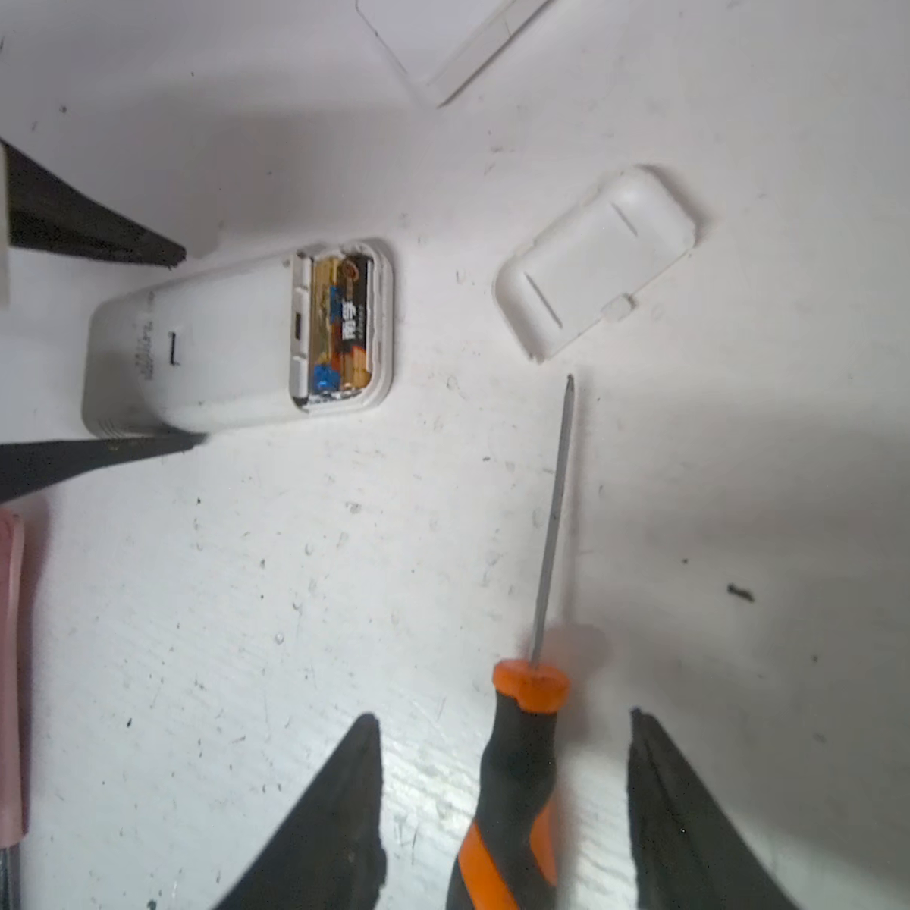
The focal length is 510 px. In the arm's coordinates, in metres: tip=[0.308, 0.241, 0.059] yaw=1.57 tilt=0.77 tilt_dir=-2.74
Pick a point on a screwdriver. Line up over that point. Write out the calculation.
Screwdriver: pixel (516, 787)
Spot straight below the gripper: (546, 701)
Gap right in the image ≈ -0.008 m
Gap up in the image ≈ -0.018 m
Image right, in the arm's axes = (cos(yaw), sin(yaw)) = (cos(1.57), sin(1.57)) = (0.001, 1.000)
Image up, in the arm's axes = (-sin(yaw), cos(yaw)) = (-1.000, 0.001)
Move = gap right × image right + gap up × image up = -0.008 × (0.001, 1.000) + (-0.018) × (-1.000, 0.001) = (0.018, -0.008) m
Target = tip + move = (0.308, 0.241) + (0.018, -0.008) = (0.326, 0.233) m
Distance to move = √(0.018² + (-0.008)²) = 0.01970 m
Lined up to begin with (within 0.02 m)? 0.01970 < 0.02, so yes
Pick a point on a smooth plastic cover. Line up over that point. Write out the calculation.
Smooth plastic cover: pixel (596, 260)
Spot straight below the gripper: (546, 701)
Gap right in the image ≈ 0.015 m
Gap up in the image ≈ 0.111 m
Image right, in the arm's axes = (cos(yaw), sin(yaw)) = (cos(1.57), sin(1.57)) = (0.001, 1.000)
Image up, in the arm's axes = (-sin(yaw), cos(yaw)) = (-1.000, 0.001)
Move = gap right × image right + gap up × image up = 0.015 × (0.001, 1.000) + 0.111 × (-1.000, 0.001) = (-0.111, 0.015) m
Target = tip + move = (0.308, 0.241) + (-0.111, 0.015) = (0.197, 0.256) m
Distance to move = √((-0.111)² + 0.015²) = 0.112 m
Lined up to begin with (within 0.02 m)? 0.112 ≥ 0.02, so no
